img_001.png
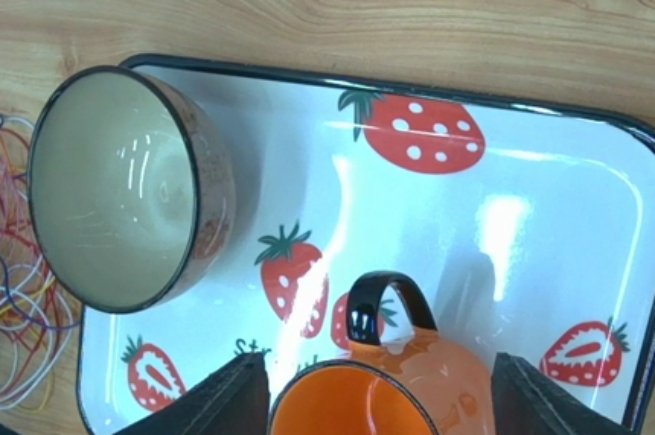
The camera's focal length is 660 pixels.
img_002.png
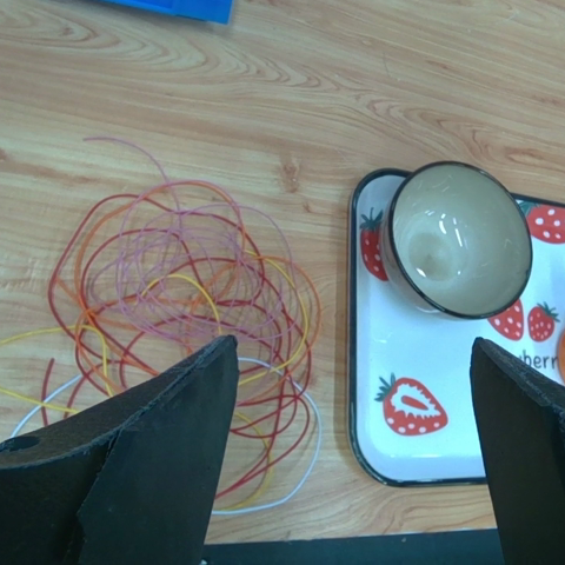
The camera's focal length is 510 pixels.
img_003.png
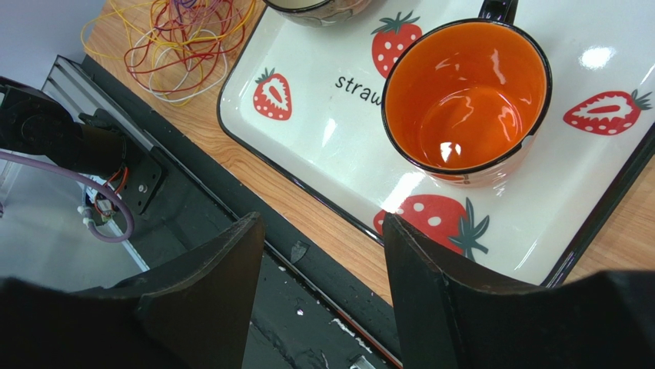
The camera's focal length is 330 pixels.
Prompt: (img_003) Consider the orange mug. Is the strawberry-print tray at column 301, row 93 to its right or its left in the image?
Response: left

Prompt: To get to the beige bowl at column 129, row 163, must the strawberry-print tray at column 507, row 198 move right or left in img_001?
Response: left

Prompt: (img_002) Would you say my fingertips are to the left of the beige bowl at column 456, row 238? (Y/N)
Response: Y.

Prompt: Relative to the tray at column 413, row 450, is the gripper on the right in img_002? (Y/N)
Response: N.

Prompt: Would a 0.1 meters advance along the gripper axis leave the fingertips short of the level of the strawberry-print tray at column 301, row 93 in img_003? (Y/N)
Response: Y.

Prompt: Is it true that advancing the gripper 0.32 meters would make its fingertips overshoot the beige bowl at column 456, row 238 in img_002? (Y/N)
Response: Y.

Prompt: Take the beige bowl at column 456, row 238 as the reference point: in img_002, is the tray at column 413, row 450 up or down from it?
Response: down

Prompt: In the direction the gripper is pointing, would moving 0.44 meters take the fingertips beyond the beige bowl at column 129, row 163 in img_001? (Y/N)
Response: Y.

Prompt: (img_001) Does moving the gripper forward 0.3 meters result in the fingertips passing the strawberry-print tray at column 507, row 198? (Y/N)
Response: Y.

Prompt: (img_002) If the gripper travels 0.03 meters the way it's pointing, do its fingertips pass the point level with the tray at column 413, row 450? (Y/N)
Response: N.

